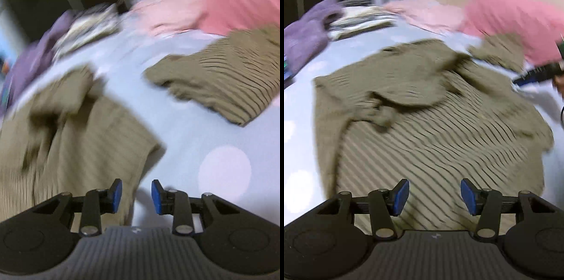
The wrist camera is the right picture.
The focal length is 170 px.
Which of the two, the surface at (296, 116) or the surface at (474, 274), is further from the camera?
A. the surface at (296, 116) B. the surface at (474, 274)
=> A.
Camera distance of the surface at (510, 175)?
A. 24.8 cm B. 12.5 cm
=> A.
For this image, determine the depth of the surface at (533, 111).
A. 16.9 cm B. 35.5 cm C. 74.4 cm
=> B.
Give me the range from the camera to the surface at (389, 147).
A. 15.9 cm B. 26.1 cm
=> B.
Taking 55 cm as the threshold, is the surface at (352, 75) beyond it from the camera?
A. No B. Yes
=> A.
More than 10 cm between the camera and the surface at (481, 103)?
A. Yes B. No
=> A.
